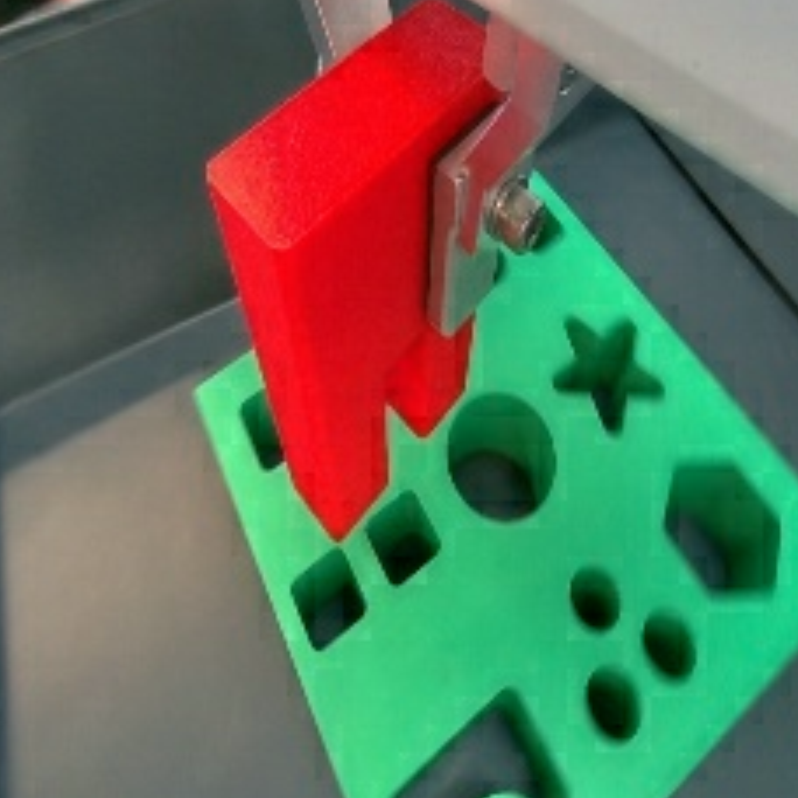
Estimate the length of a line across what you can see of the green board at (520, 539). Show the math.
Physical size ≈ 23.0 cm
Edge pixels: (298, 671), (738, 410)
Apparent size = √((738 − 298)² + (671 − 410)²) = 512 px
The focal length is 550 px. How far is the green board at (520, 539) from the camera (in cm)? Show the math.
Distance = focal length × physical size / apparent size = 550 × 23.0 / 512 = 24.7 cm
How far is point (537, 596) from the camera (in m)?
0.24
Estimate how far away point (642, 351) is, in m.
0.29
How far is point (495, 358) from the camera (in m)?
0.29
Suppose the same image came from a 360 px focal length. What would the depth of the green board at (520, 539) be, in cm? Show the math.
Distance = focal length × physical size / apparent size = 360 × 23.0 / 512 = 16.2 cm
